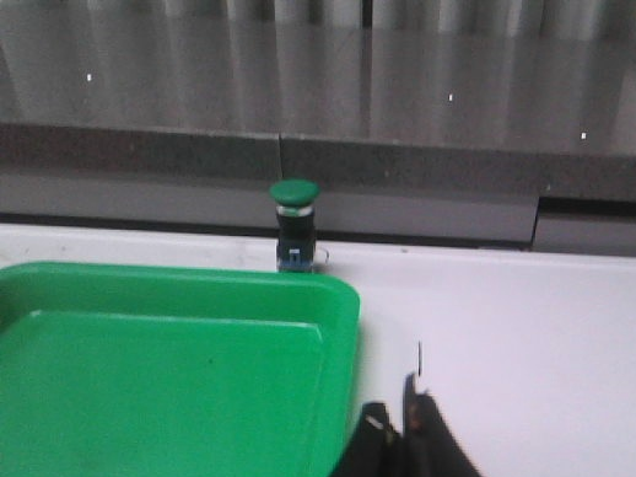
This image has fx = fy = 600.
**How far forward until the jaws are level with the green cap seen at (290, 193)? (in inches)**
Approximately 14.0 inches

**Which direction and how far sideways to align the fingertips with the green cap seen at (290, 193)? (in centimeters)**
8.1 centimeters to the left

